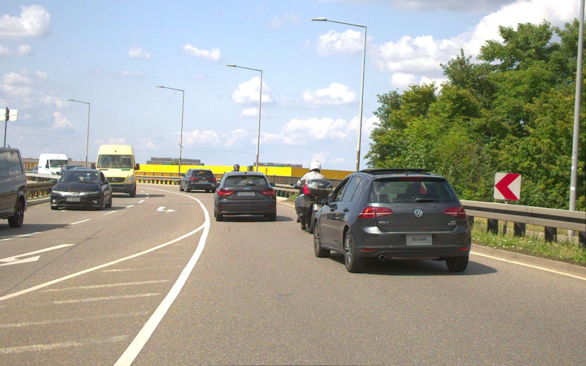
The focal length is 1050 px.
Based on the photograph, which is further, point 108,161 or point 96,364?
point 108,161

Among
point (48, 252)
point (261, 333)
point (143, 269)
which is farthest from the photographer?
point (48, 252)

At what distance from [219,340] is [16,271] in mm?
6732

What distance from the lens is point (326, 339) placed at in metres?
9.29

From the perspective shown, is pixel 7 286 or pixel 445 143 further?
pixel 445 143

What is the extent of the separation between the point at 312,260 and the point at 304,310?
6119 mm

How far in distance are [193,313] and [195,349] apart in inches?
87.6

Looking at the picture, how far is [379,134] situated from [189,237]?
28.9m

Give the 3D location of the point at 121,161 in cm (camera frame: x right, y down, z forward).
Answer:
(-859, -90, 5310)

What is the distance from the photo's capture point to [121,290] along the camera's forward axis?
12783 millimetres

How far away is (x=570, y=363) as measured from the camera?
8314mm

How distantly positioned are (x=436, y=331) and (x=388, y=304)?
1.91m

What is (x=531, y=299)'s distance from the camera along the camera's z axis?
12332 millimetres

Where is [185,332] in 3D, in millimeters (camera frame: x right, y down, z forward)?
(-961, 1390, 9521)

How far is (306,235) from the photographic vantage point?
77.4 ft

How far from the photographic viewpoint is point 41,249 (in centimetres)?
1918

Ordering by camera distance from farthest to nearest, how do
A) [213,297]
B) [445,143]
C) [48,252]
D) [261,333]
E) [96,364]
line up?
[445,143]
[48,252]
[213,297]
[261,333]
[96,364]

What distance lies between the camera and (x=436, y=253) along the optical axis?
1384 cm

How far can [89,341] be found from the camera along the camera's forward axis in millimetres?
9146

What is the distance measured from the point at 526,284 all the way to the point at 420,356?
5.86 metres

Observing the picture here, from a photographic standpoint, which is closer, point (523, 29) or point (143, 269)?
point (143, 269)

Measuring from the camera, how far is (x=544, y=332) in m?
9.86

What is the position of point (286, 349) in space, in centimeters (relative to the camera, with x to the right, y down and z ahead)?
(-4, 141, 871)
